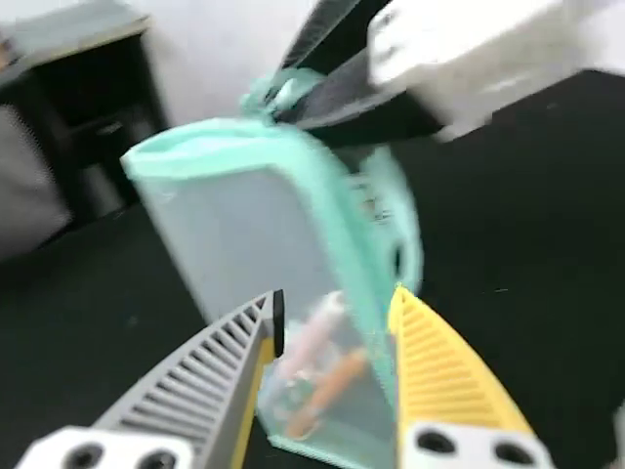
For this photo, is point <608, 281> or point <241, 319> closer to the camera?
point <241, 319>
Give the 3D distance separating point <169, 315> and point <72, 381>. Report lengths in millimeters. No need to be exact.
about 91 mm
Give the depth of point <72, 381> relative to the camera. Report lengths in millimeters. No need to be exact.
about 367 mm
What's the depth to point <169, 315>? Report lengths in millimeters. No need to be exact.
about 407 mm
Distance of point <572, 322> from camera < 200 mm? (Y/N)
N
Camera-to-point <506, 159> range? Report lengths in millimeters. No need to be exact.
about 519 mm
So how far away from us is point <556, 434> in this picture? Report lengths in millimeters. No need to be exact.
about 284 mm
